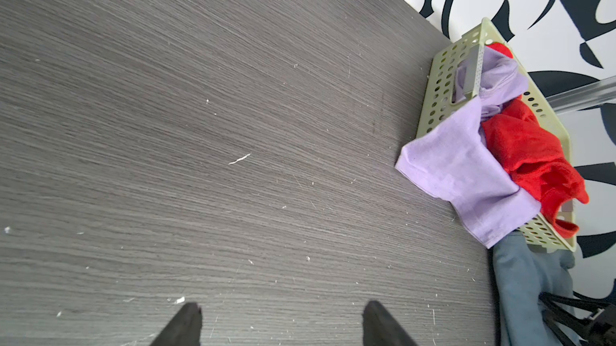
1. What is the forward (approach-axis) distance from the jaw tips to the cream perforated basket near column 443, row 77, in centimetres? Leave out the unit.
35
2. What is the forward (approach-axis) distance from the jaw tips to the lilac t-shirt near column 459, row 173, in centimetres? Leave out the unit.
24
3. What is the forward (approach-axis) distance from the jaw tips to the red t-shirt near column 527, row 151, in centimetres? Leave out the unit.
22
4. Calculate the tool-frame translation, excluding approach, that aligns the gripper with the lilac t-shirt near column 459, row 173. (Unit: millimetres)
right by 236, then down by 74
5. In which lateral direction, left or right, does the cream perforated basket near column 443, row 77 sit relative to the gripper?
right
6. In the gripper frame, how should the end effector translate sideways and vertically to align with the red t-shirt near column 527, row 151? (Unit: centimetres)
right by 29, then down by 4
